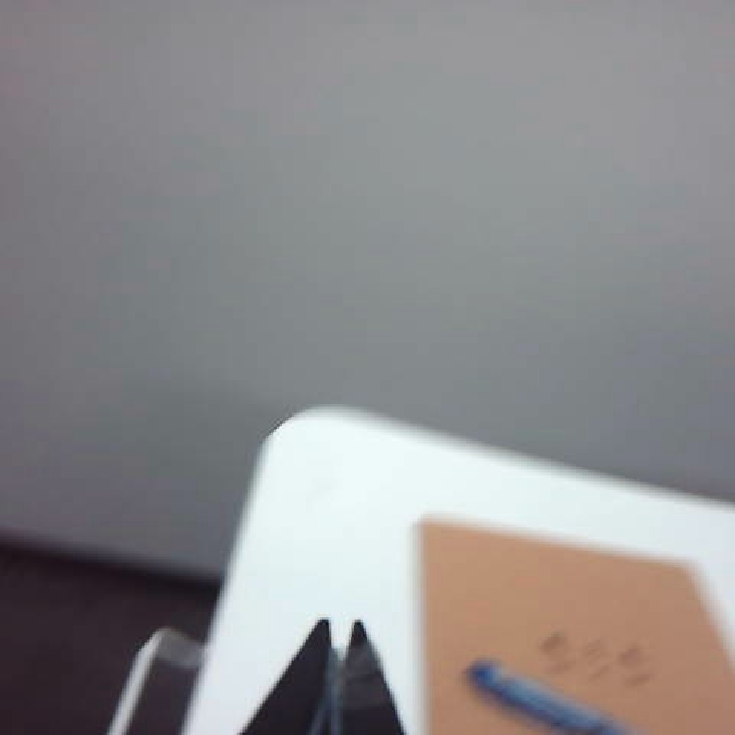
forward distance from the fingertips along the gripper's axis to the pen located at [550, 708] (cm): 15
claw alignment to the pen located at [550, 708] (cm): 8 to the right and 22 down
